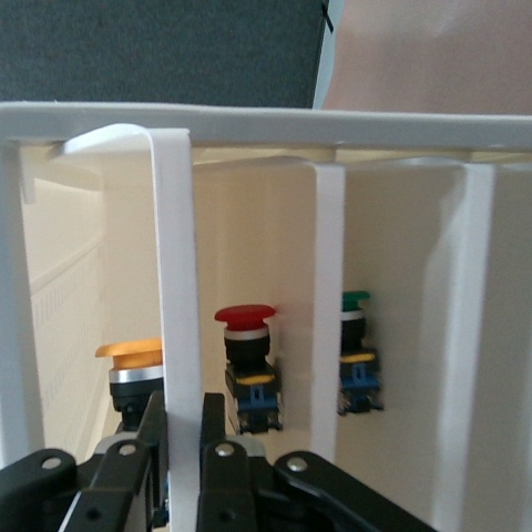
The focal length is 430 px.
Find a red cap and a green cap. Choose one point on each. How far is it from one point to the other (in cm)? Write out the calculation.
Red cap: at (244, 316), depth ≈ 26.6 cm
Green cap: at (351, 298), depth ≈ 28.6 cm
Gap across the image ≈ 7.4 cm
Depth gap = 28.6 - 26.6 = 2.0 cm
Total distance = √(gap across the image² + depth gap²) = √(7.4² + 2.0²) = 7.7 cm
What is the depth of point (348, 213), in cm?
30.5
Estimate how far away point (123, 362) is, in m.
0.214
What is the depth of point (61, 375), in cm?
25.4
